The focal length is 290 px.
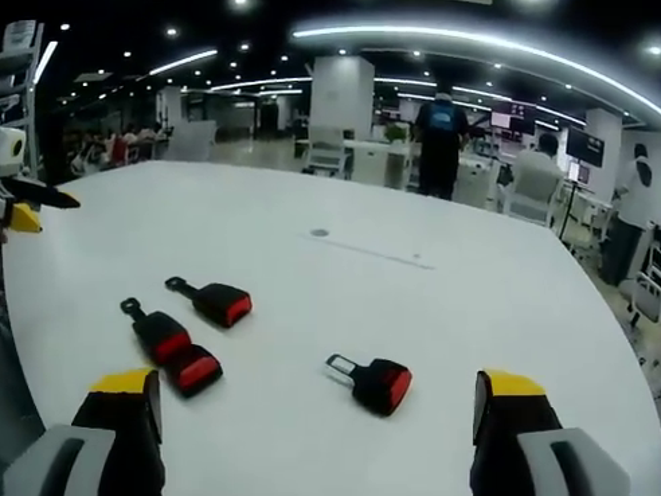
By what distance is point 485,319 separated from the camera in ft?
1.28

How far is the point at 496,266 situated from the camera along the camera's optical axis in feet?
1.85

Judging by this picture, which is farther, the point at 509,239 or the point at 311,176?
the point at 311,176

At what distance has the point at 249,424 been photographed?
21.7 centimetres

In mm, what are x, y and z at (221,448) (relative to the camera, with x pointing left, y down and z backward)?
(91, 175, -188)

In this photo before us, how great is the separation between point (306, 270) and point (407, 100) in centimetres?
610.2

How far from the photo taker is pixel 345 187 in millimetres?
1095

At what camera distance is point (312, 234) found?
63.8 cm

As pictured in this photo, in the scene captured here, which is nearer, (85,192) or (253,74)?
(85,192)

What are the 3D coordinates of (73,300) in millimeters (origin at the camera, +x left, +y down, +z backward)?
(420, 86, -317)

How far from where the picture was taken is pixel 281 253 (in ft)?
1.77

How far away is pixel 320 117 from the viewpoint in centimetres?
516.8

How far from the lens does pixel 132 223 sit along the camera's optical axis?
628mm

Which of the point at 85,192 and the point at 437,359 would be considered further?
the point at 85,192

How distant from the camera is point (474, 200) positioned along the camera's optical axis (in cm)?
304.0

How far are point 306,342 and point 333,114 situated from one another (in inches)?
215.02

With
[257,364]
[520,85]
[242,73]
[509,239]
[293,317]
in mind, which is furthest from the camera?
[242,73]

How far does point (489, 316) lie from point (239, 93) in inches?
268.67

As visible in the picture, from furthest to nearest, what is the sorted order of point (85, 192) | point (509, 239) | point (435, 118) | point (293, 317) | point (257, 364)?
1. point (435, 118)
2. point (85, 192)
3. point (509, 239)
4. point (293, 317)
5. point (257, 364)

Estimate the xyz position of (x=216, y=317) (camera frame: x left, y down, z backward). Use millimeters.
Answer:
(143, 89, -332)

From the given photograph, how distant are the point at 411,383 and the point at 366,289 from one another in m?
0.19

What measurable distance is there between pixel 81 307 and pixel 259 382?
0.32 m

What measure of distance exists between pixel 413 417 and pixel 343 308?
19.2 cm
